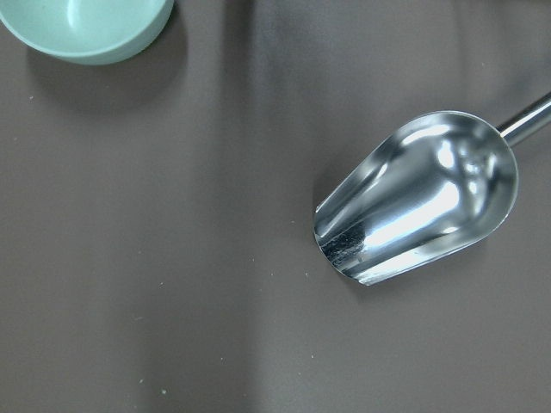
Q: how far the point at [312, 317] from the point at [390, 253]
(1) 0.078 m
(2) 0.029 m
(3) 0.048 m
(4) 0.127 m
A: (1)
Q: The point at [142, 61] is how far from the camera?
(1) 0.329 m
(2) 0.162 m
A: (1)
Q: please estimate depth for the point at [95, 238]
(1) 0.157 m
(2) 0.318 m
A: (2)
